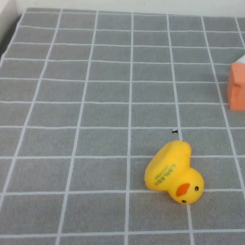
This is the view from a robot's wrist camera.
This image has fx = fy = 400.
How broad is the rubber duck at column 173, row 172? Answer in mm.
about 45 mm

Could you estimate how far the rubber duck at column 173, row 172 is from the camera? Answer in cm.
about 29.8 cm

